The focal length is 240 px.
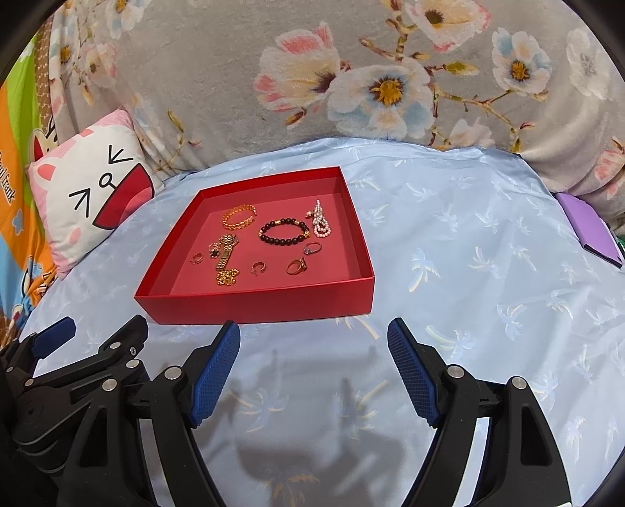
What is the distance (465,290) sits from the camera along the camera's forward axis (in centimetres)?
22.1

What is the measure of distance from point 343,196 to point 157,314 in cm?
30.3

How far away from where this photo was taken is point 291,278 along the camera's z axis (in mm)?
268

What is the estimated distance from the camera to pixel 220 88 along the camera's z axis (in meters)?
0.38

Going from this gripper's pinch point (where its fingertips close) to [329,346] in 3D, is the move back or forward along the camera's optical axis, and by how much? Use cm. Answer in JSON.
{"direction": "forward", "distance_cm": 7.3}

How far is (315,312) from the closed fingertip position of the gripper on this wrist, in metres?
0.09

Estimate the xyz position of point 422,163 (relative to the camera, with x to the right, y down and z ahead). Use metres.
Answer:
(0.201, -0.183, 0.390)

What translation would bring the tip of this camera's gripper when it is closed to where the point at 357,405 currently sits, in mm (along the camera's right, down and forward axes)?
(32, 73, 31)

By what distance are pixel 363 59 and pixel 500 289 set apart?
43.6cm

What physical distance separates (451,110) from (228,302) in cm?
53.2

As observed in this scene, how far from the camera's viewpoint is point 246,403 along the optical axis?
0.553 ft

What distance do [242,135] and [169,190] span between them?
0.21 m

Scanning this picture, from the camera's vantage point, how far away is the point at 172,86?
1.195ft

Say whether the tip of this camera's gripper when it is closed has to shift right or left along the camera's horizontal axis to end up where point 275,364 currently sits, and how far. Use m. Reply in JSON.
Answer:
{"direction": "left", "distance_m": 0.034}

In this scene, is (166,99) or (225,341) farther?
(166,99)

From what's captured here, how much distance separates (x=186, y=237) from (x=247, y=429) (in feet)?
0.91

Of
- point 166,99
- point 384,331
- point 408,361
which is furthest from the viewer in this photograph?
point 166,99

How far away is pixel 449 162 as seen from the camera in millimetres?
386

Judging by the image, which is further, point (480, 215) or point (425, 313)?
point (480, 215)

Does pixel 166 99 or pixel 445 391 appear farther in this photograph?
pixel 166 99

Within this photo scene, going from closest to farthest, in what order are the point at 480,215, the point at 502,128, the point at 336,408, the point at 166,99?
1. the point at 336,408
2. the point at 480,215
3. the point at 502,128
4. the point at 166,99

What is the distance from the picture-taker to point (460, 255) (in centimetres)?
25.7

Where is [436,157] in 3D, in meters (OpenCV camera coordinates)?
(0.245, -0.211, 0.410)

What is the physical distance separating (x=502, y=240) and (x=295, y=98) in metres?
0.45

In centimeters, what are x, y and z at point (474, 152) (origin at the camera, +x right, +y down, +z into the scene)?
(36.5, -25.0, 41.8)

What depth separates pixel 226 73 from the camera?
1.170 ft

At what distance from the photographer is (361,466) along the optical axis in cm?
12.3
